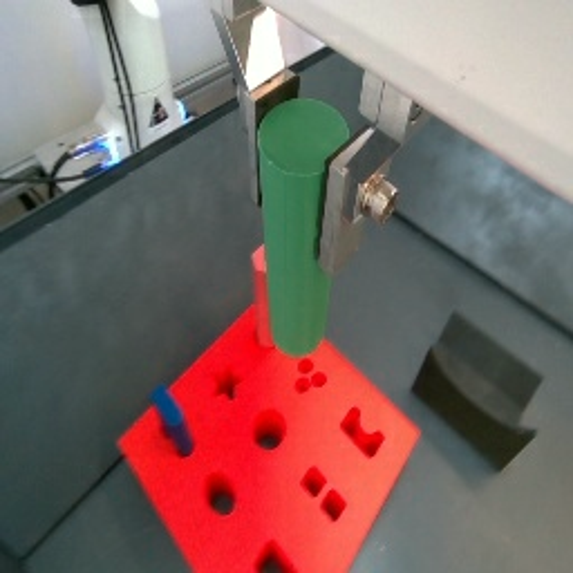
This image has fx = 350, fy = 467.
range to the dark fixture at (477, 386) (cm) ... 46
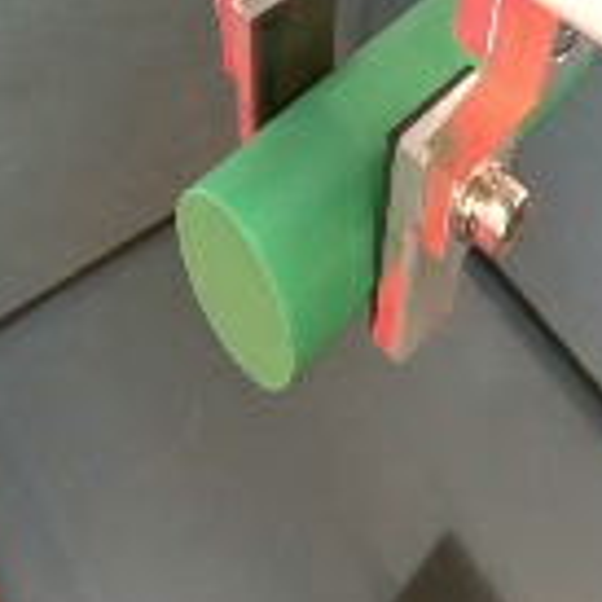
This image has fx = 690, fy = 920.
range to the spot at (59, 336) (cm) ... 36
